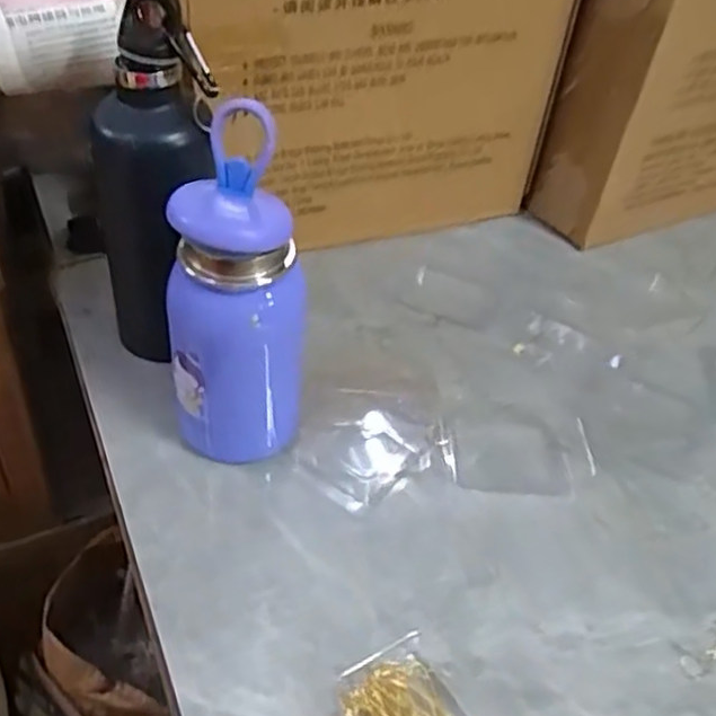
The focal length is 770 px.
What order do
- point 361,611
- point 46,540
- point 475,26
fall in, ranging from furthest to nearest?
point 46,540, point 475,26, point 361,611

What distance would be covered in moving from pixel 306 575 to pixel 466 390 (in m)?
0.172

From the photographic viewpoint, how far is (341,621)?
39.2cm

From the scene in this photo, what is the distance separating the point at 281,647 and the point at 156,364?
0.220 metres

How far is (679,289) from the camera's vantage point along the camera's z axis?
0.639 meters

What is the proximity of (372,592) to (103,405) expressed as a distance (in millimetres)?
220

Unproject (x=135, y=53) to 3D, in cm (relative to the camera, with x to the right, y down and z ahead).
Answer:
(-11.9, -16.1, 40.2)

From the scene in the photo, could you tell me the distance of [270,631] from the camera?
0.385 meters

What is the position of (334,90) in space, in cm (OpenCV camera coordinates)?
(-1.9, -18.6, 54.5)

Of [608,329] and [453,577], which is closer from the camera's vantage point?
[453,577]

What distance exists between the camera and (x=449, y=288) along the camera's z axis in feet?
1.984

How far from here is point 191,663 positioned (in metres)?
0.370

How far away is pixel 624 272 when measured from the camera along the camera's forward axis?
64.7cm

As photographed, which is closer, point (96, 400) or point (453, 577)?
point (453, 577)

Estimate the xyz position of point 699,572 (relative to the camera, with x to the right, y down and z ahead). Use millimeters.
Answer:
(182, 117, 440)

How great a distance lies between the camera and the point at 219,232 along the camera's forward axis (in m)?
0.353

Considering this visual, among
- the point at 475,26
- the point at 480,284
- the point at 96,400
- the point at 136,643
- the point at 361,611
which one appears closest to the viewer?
the point at 361,611

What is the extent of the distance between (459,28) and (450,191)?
13.1cm

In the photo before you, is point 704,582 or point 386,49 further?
point 386,49

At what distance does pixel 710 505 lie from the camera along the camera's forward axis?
18.75 inches

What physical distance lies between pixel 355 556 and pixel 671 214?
1.456ft

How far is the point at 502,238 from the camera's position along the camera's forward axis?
662 millimetres

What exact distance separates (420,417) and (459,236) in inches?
8.77
